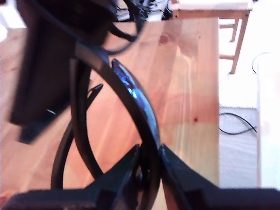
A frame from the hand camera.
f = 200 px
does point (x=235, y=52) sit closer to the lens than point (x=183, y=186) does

nope

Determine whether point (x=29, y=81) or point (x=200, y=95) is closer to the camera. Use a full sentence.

Point (x=29, y=81) and point (x=200, y=95) differ in depth, and the closer of them is point (x=29, y=81).

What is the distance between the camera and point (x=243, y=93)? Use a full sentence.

As far as I can tell, point (x=243, y=93) is 145.6 cm from the camera.

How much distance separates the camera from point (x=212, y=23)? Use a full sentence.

The camera sees point (x=212, y=23) at a depth of 47.7 cm.

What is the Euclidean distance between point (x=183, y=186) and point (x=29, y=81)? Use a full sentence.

In the real scene, point (x=183, y=186) and point (x=29, y=81) are separated by 10.2 cm, point to point.

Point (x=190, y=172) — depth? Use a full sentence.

The distance from the camera to point (x=190, y=172) is 9.3 cm.

